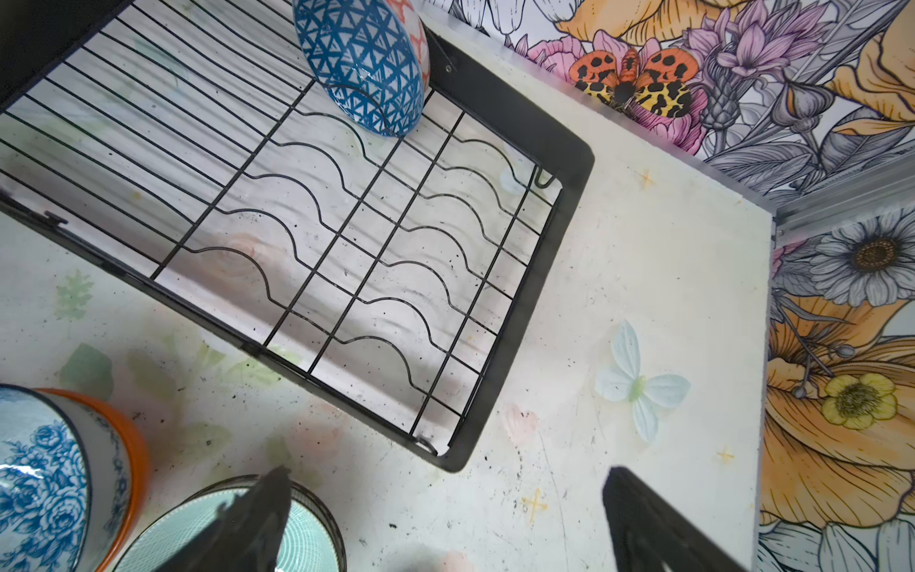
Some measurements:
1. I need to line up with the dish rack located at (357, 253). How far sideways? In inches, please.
2.9 to the left
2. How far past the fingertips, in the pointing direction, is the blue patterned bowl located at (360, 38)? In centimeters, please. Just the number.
23.2
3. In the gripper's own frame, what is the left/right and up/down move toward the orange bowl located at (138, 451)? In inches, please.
7.2 to the left, then 2.8 down
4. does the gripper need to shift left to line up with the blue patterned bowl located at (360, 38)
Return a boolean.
True
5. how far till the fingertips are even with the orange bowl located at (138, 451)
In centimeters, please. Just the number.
7.3
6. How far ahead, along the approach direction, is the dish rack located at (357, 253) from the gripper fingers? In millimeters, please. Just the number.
202
